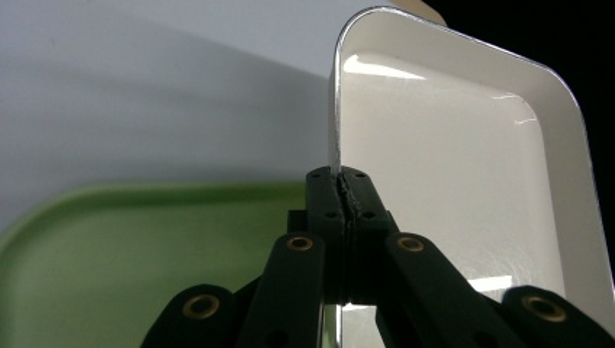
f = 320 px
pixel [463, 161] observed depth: 15.6 cm
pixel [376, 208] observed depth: 8.0 cm
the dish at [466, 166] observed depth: 15.6 cm
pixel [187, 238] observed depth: 13.8 cm
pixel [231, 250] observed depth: 14.9 cm
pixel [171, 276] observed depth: 12.9 cm
